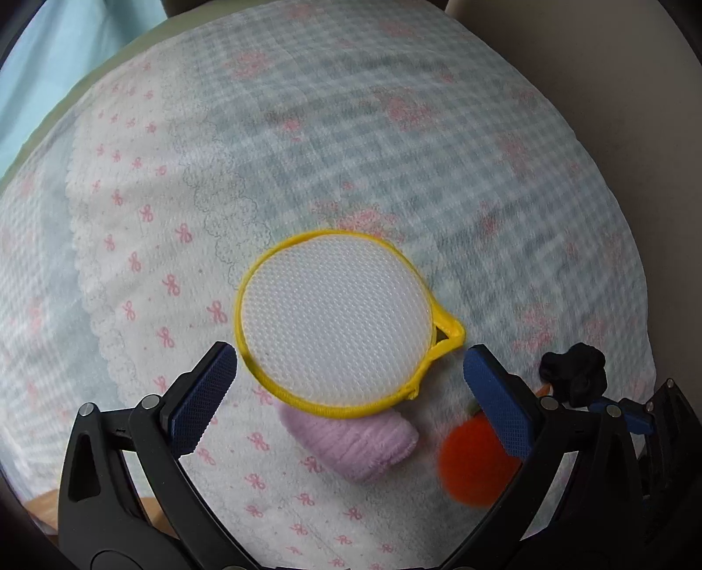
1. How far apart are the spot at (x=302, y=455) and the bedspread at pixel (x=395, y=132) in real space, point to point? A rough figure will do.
~25 cm
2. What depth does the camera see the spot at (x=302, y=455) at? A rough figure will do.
~15 cm
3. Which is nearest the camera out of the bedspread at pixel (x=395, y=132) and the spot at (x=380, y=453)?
The spot at (x=380, y=453)
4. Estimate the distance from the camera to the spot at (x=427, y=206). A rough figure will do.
~18 cm
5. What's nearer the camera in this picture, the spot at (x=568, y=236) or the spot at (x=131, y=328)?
The spot at (x=131, y=328)
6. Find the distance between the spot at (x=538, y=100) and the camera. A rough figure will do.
~22 cm
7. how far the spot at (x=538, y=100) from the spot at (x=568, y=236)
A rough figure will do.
~17 cm
